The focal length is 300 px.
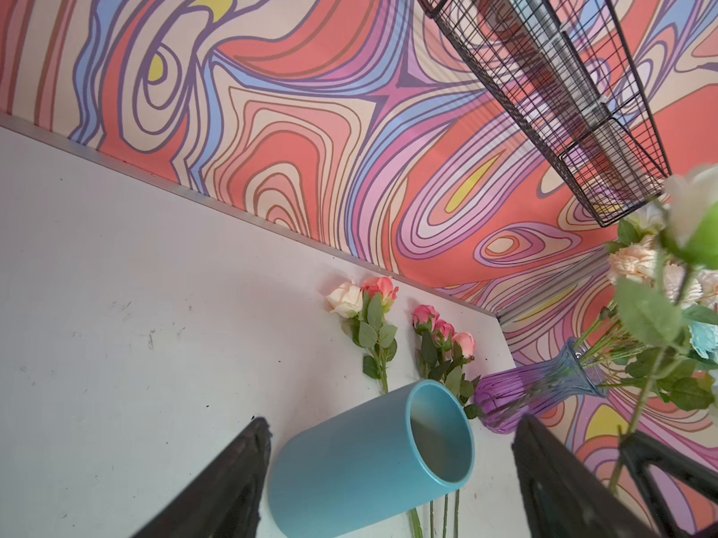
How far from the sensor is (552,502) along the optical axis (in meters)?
0.065

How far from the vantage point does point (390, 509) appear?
0.750ft

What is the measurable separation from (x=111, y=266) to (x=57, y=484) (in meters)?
0.196

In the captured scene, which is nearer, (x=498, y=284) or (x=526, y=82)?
(x=526, y=82)

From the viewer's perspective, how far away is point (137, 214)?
0.418 meters

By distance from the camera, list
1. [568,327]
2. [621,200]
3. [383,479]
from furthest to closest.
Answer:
[568,327]
[621,200]
[383,479]

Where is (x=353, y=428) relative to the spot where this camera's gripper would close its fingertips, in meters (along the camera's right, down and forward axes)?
(-0.012, 0.071, 0.152)

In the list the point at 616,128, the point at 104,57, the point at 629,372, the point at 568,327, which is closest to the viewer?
the point at 104,57

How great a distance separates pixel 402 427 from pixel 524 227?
59.5cm

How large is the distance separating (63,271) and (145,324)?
88 millimetres

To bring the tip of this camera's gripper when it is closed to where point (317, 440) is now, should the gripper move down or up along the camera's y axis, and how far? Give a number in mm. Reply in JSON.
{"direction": "down", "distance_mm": 99}

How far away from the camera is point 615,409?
24.77 inches

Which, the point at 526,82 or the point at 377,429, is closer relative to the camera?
the point at 377,429

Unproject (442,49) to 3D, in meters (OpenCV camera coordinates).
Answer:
(0.113, -0.275, 0.387)

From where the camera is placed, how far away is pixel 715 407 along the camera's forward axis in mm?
281

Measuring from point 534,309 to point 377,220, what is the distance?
58.5cm

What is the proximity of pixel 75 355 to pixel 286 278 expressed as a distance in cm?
24.6

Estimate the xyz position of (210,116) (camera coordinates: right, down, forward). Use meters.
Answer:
(-0.198, -0.194, 0.431)

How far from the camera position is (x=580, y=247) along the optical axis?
2.342 feet

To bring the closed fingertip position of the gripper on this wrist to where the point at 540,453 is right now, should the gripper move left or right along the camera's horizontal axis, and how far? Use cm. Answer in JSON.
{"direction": "right", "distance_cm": 3.6}

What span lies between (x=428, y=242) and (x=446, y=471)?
1.574 ft

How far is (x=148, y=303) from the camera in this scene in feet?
1.206

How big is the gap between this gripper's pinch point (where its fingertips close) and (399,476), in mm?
142

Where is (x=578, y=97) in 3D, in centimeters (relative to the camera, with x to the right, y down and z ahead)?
(31.4, -22.9, 39.3)

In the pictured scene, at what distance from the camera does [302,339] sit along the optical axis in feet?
1.492

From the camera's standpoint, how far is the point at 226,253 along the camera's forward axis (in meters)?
0.460

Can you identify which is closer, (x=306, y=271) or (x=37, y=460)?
(x=37, y=460)
